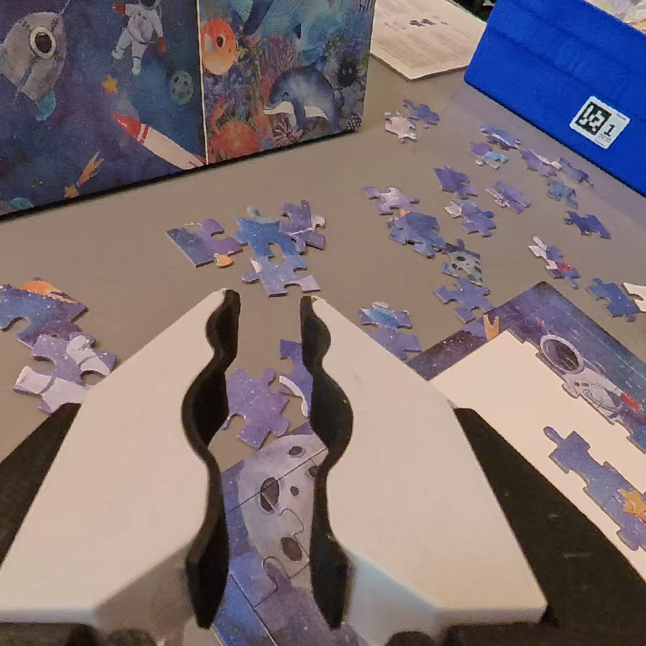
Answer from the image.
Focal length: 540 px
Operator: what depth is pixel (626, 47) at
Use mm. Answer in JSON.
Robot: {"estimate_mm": 487}
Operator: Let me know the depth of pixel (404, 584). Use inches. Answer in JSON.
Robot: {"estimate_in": 2.6}
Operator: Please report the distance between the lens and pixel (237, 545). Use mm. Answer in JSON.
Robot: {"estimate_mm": 184}
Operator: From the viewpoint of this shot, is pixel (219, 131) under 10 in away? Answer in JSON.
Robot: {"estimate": false}
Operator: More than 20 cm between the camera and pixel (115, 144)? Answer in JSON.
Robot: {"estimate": true}
